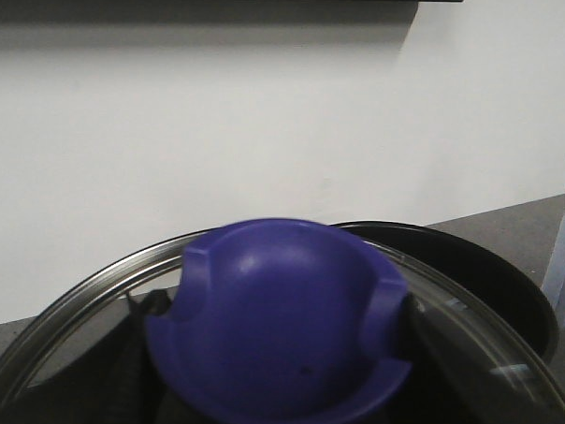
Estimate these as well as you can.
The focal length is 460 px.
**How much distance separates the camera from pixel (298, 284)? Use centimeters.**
Approximately 11.8 centimeters

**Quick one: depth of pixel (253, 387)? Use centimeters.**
Approximately 10.0 centimeters

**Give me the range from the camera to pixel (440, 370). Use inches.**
Approximately 3.5 inches

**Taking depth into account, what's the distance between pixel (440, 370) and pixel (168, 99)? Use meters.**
Approximately 0.400 meters

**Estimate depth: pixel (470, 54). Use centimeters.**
Approximately 57.1 centimeters

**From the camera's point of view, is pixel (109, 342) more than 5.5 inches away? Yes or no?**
No

